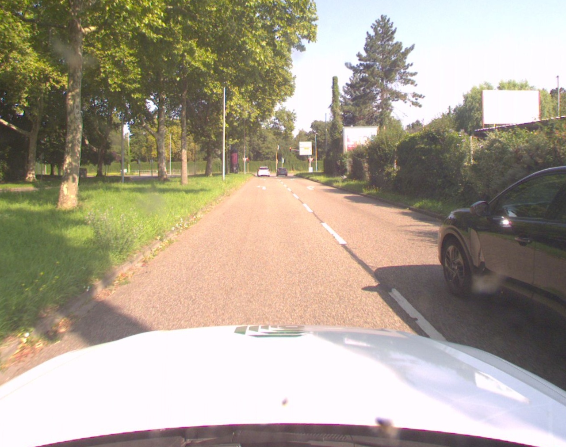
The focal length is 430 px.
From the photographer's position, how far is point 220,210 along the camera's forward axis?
48.1 ft

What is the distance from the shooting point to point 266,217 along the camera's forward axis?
1264 cm

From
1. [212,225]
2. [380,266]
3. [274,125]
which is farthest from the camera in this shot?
[274,125]

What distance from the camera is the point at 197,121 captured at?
52.1 metres

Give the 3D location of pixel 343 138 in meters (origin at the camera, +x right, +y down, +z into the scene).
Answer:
(6.56, -9.13, 46.02)

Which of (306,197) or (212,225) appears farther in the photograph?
(306,197)

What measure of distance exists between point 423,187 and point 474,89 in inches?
1444

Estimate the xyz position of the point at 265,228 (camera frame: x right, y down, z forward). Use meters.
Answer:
(-0.44, 0.10, 10.53)

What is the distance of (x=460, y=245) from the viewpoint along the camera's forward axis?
5082mm

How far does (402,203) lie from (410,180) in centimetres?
223

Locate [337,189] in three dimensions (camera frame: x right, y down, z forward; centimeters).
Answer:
(337, -212, 2681)

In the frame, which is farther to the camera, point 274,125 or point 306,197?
point 274,125

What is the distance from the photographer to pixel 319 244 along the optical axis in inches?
337

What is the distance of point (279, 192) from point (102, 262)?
18476 mm

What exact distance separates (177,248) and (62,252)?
2.25m

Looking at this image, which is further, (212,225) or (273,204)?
(273,204)

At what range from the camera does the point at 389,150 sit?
2156 cm

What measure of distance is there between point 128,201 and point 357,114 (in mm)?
38797

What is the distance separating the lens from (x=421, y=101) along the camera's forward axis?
49.0m

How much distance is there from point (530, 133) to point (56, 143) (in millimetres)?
64155

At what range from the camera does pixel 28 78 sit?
1203 inches

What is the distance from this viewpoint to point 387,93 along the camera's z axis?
48870 millimetres

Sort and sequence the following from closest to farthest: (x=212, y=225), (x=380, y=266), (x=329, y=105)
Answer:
(x=380, y=266), (x=212, y=225), (x=329, y=105)
